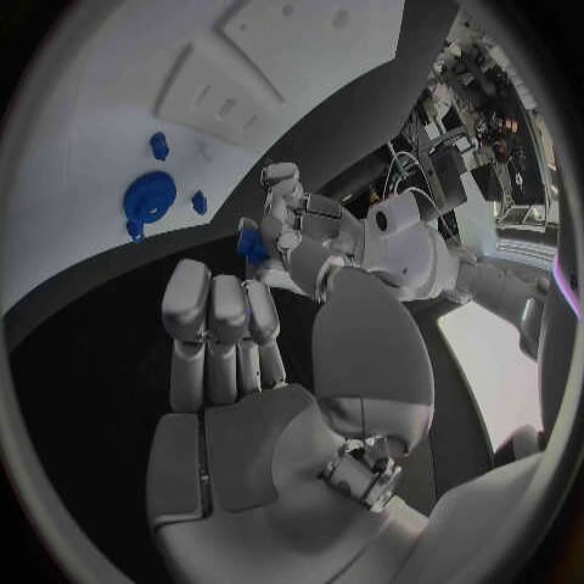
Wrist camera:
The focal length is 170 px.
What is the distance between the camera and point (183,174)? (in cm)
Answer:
Maybe 15.1 cm.
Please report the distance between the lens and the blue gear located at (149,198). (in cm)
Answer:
Maybe 12.2 cm.
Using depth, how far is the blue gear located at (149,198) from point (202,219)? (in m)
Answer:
Approximately 0.162 m.
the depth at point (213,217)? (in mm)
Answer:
311 mm or so.
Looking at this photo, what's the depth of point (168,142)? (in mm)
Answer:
Roughly 103 mm.
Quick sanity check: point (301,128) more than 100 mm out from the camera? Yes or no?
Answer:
Yes.
